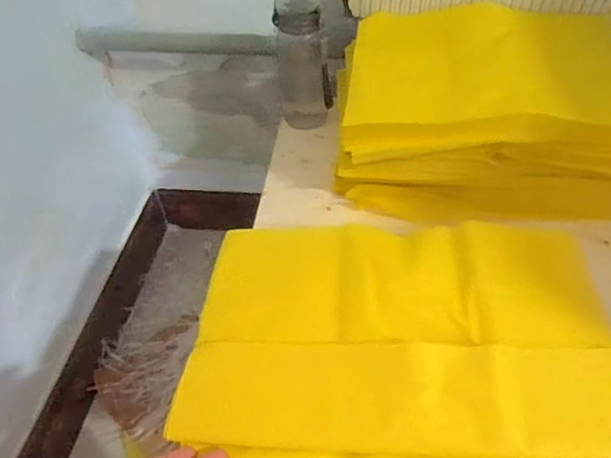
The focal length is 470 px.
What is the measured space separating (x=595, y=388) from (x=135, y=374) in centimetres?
81.7

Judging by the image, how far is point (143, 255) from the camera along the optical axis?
42.08 inches

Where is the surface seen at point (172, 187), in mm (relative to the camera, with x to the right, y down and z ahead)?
(-306, -96, 1112)

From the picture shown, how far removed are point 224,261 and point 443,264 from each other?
0.682 feet

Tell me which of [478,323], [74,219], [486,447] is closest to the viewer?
[486,447]

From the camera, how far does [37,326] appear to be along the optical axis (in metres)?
0.749

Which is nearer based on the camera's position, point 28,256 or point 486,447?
point 486,447

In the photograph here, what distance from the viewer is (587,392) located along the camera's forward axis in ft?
1.096

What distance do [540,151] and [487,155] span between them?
0.056 meters

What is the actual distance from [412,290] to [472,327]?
59mm

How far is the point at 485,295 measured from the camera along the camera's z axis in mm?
403

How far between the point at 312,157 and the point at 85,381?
22.73 inches

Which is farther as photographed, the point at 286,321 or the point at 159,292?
the point at 159,292

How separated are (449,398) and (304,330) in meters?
0.127

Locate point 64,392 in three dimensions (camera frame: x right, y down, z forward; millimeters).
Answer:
(-402, 275, 801)

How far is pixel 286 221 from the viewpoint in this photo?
0.612 meters

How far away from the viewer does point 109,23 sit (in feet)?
2.849

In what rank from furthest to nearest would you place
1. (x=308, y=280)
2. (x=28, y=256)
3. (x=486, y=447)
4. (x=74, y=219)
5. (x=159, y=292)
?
(x=159, y=292)
(x=74, y=219)
(x=28, y=256)
(x=308, y=280)
(x=486, y=447)

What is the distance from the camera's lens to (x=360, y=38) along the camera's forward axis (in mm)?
624

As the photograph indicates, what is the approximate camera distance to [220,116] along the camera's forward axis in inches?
38.51

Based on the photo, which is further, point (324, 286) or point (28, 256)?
point (28, 256)

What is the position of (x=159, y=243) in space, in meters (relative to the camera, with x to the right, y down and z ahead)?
(-0.342, 0.035, 1.129)

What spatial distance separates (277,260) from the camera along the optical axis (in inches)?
17.45
